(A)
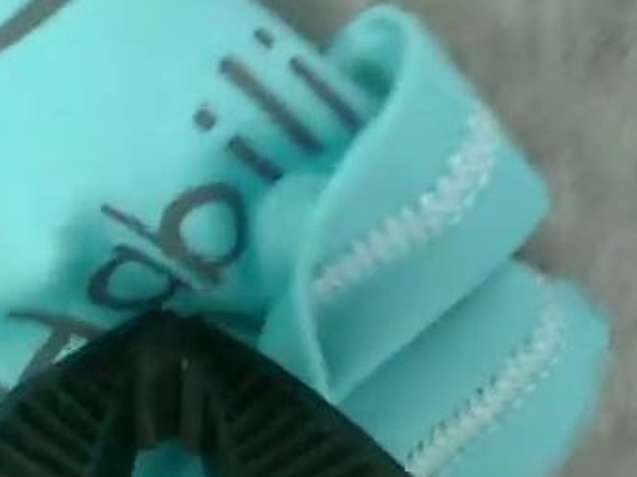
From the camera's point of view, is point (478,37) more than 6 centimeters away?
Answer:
Yes.
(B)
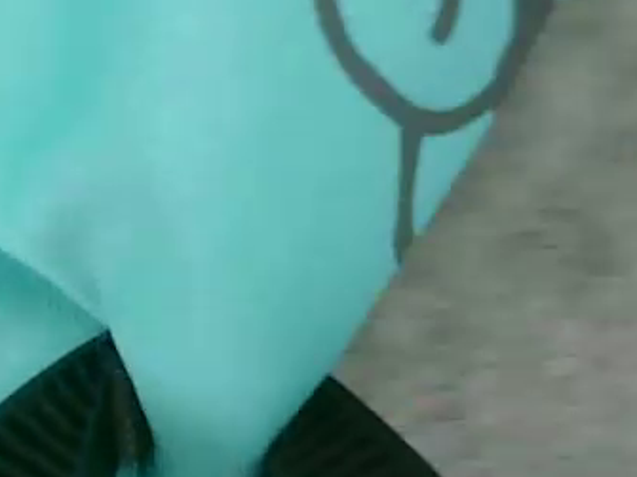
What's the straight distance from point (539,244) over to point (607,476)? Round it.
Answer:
Roughly 6 centimeters.
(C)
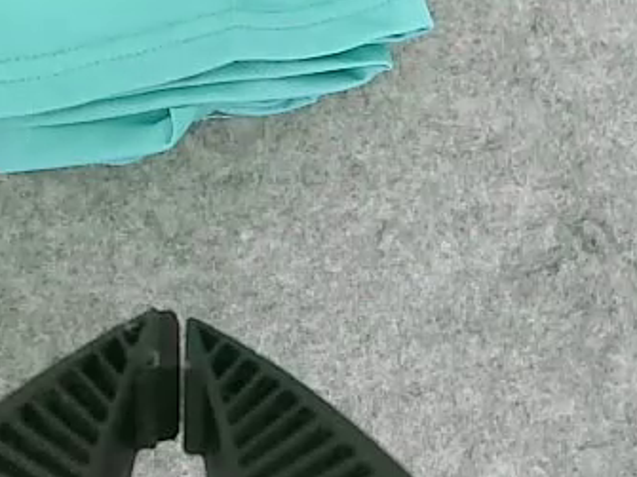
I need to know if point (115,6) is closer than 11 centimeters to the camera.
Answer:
No.
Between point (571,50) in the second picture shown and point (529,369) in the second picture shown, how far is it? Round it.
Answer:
It comes to 7 centimeters.
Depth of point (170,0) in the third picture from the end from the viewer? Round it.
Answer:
Somewhere near 11 centimeters.
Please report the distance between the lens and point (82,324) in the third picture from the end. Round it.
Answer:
12 centimeters or so.
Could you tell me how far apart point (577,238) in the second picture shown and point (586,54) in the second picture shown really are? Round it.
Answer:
Looks like 4 centimeters.
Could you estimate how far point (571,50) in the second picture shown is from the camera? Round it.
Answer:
Looks like 15 centimeters.
